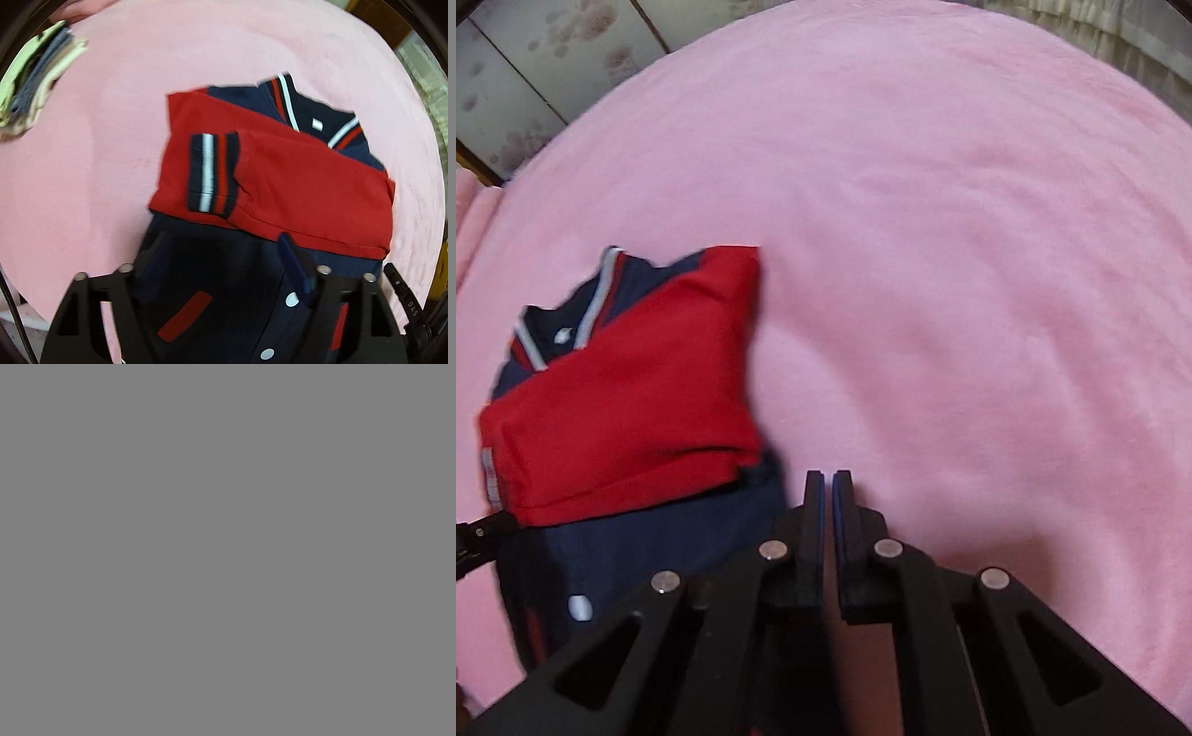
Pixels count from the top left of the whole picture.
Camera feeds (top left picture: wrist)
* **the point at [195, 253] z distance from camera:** 14 centimetres
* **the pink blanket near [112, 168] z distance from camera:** 14 centimetres
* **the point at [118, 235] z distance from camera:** 13 centimetres
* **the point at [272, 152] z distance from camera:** 15 centimetres
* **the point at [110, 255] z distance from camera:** 13 centimetres
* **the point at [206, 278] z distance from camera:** 14 centimetres
